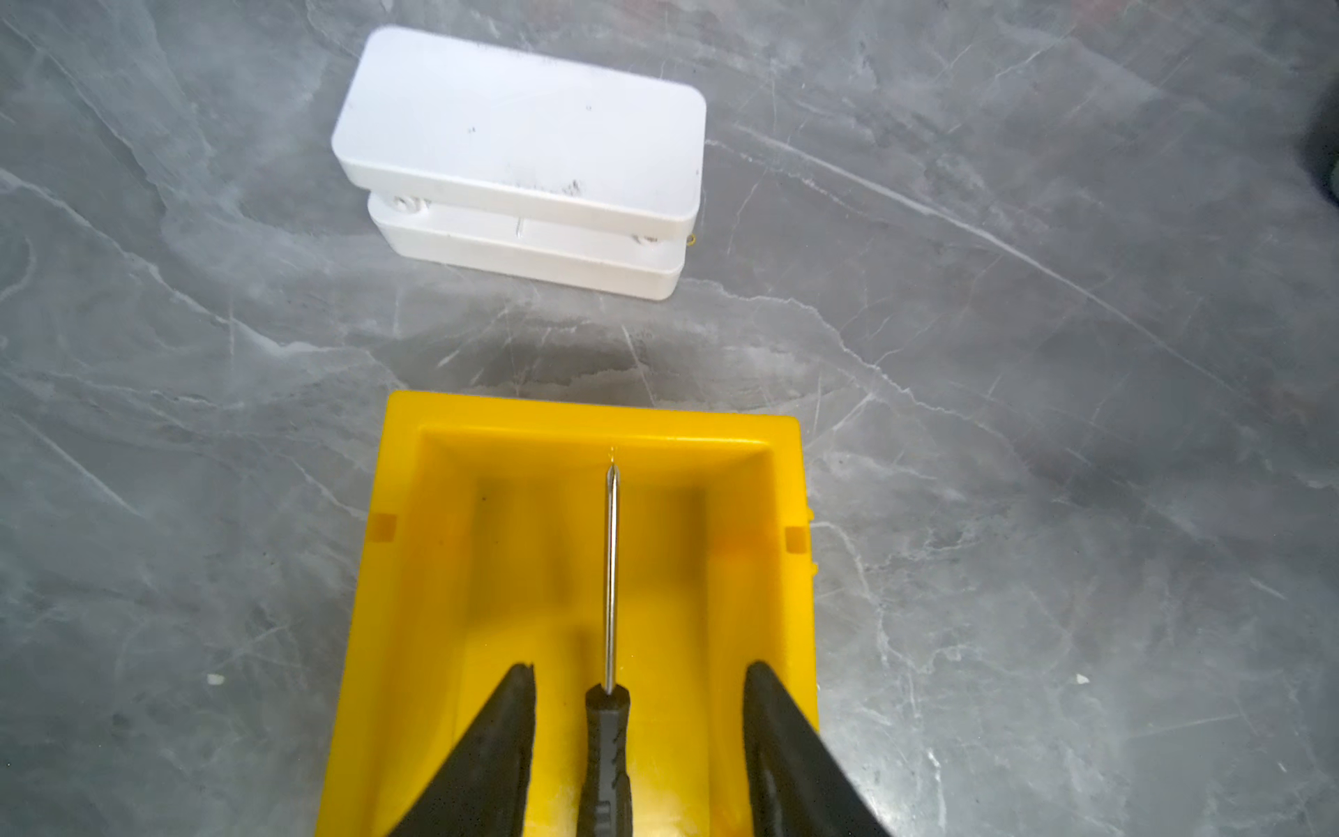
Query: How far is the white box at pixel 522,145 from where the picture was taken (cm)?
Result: Approx. 18.5 cm.
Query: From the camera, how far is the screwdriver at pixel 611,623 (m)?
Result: Approx. 0.169 m.
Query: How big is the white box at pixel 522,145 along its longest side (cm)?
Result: Approx. 14.2 cm.
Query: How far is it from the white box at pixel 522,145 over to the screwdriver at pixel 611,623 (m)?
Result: Approx. 0.175 m.
